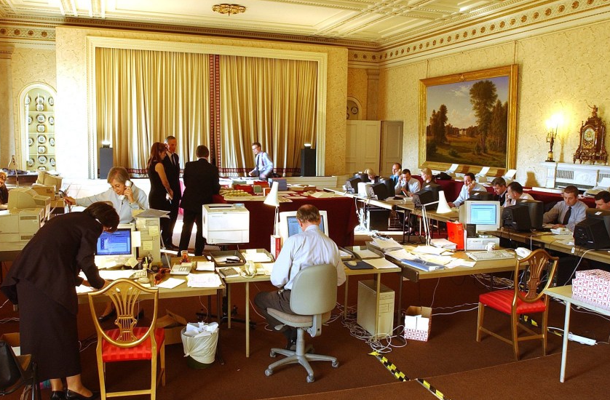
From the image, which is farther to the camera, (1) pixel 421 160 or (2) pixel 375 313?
(1) pixel 421 160

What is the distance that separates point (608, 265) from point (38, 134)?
12290 mm

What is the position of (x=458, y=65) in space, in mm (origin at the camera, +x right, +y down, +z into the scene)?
(3661, -3215, 12009)

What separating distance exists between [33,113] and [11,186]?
3704 millimetres

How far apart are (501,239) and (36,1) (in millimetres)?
10416

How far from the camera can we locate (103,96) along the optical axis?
12.2 meters

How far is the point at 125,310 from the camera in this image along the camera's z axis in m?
3.43

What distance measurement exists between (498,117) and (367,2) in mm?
3766

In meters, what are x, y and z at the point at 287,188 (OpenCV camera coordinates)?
(-0.33, -0.22, 9.18)

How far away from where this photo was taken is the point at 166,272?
429 centimetres

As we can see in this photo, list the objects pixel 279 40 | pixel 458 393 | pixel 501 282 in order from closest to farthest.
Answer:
pixel 458 393 < pixel 501 282 < pixel 279 40

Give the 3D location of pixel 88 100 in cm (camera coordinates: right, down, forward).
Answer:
(-518, -238, 1177)

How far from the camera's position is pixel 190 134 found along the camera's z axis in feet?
42.9

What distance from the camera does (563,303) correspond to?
6023mm

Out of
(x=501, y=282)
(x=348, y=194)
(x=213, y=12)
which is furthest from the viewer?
(x=213, y=12)

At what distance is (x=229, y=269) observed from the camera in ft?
14.8

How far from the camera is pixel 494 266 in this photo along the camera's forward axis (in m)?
4.93

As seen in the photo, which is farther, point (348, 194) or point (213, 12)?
point (213, 12)

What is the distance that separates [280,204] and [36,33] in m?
8.55

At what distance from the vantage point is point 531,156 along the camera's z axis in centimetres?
1032

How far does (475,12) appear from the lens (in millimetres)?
10879

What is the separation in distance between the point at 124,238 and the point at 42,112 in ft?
31.4

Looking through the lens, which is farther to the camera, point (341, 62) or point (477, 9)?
point (341, 62)
